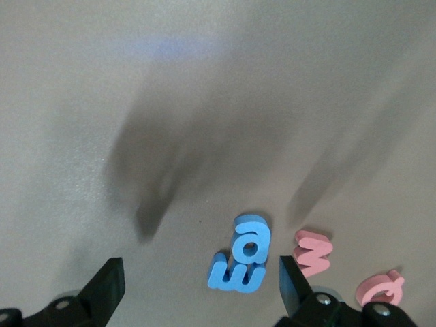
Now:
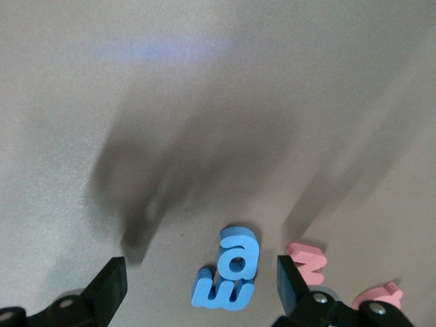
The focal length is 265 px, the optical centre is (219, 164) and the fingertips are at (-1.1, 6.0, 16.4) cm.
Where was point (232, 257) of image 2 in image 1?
[245, 242]
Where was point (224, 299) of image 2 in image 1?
[237, 282]
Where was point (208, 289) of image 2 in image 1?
[223, 272]
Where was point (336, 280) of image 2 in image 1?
[342, 266]
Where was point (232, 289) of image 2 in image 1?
[245, 273]
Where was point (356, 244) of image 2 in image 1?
[360, 233]
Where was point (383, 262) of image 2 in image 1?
[385, 250]
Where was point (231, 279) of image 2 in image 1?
[245, 263]
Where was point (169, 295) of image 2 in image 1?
[187, 277]
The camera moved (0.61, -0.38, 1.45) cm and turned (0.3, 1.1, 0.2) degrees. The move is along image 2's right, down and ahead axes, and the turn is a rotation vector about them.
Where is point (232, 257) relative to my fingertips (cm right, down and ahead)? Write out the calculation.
Match in image 1: (245, 242)
Lens distortion: small
Corrected for the turn = (245, 242) rotated by (-0.3, -1.1, -0.2) degrees = (240, 243)
Parallax in y = 243 − 257 = -14 px
Pixels from centre = 243 − 164 = 79 px
Depth = (focal length × move down − pixels from centre × move ahead) ÷ parallax = (265 × (-0.38) − 79 × 1.45) ÷ (-14) = (-100.7 − 114.55) ÷ (-14) = -215.25 ÷ (-14) = 15.4 cm
Right of the camera = (x − centre x) × depth ÷ focal length = (232 − 219) × 15.4 ÷ 265 = 0.8 cm
Down from the camera = (y − centre y) × depth ÷ focal length = (257 − 164) × 15.4 ÷ 265 = 5.4 cm
From the fingertips = (right, down, depth) − fingertips = (0.8, 5.4, 15.4) − (-1.1, 6.0, 16.4) = (1.9, -0.6, -1.0) cm
If I closed now, would that point be between the fingertips? yes
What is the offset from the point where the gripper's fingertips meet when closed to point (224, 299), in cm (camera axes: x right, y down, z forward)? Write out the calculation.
Match in image 1: (237, 282)
Lens distortion: small
Corrected for the turn = (237, 282) rotated by (-0.3, -1.1, -0.2) degrees = (232, 283)
Parallax in y = 283 − 299 = -16 px
Pixels from centre = 283 − 164 = 119 px
Depth = (focal length × move down − pixels from centre × move ahead) ÷ parallax = (265 × (-0.38) − 119 × 1.45) ÷ (-16) = (-100.7 − 172.55) ÷ (-16) = -273.25 ÷ (-16) = 17.1 cm
Right of the camera = (x − centre x) × depth ÷ focal length = (224 − 219) × 17.1 ÷ 265 = 0.3 cm
Down from the camera = (y − centre y) × depth ÷ focal length = (299 − 164) × 17.1 ÷ 265 = 8.7 cm
From the fingertips = (right, down, depth) − fingertips = (0.3, 8.7, 17.1) − (-1.1, 6.0, 16.4) = (1.4, 2.7, 0.7) cm
If I closed now, would that point be between the fingertips? no
